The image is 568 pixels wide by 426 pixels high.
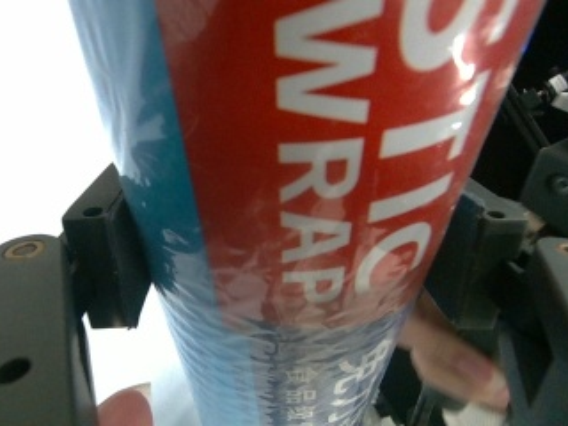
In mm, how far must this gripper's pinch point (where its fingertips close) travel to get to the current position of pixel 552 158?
129

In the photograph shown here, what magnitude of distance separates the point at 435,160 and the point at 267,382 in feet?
0.210

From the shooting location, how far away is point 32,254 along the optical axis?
7.1 cm

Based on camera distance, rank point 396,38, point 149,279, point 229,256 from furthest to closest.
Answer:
point 149,279 > point 229,256 > point 396,38

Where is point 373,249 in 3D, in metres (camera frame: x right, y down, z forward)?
(0.015, 0.006, 0.068)

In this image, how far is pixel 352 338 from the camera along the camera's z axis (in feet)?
0.277

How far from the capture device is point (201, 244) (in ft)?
0.220

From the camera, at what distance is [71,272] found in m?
0.074

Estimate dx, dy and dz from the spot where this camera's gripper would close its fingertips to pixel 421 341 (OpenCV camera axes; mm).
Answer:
(61, 60, 61)

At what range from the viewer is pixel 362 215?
0.062m

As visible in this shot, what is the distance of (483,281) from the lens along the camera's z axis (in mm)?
87

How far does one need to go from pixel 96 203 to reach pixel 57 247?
12mm

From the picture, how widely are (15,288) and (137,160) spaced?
31mm

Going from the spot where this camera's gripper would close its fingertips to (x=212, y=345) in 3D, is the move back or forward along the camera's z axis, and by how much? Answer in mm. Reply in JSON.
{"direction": "back", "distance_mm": 21}

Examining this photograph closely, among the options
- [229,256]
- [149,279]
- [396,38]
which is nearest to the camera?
[396,38]

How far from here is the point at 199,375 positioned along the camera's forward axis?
10.2cm

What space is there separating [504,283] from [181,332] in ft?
0.241

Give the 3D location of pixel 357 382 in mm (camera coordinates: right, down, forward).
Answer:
(19, 43, 99)

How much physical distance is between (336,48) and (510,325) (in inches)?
2.69

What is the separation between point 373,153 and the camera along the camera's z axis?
0.179ft

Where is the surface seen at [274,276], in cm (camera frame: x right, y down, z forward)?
(-0.2, 1.1, 6.9)

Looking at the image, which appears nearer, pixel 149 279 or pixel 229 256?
pixel 229 256

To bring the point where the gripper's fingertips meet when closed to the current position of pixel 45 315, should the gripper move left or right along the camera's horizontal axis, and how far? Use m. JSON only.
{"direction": "left", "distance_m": 0.035}

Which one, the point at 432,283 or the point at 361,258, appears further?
the point at 432,283

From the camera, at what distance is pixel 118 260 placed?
0.079 m

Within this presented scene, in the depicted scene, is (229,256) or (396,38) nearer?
(396,38)

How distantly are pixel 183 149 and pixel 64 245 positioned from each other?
40 mm
